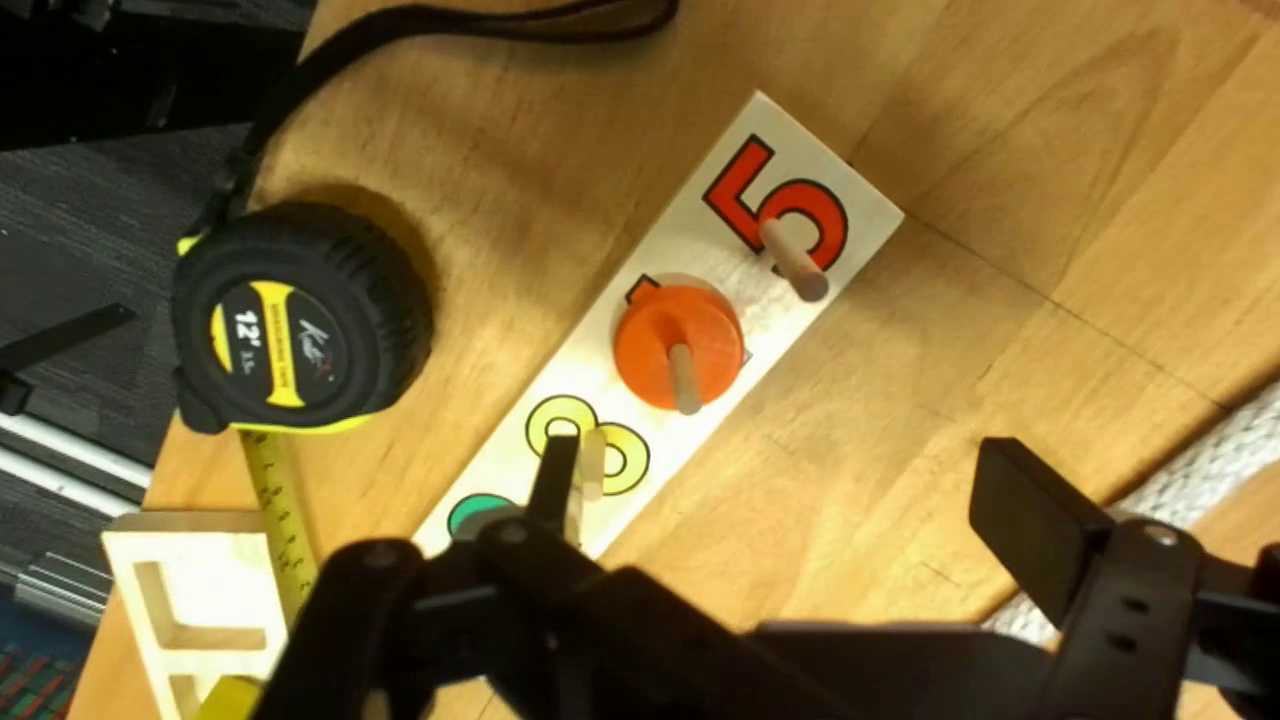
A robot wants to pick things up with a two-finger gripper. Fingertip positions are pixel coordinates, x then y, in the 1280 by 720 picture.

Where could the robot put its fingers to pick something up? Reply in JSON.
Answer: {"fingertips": [[296, 147], [358, 437]]}

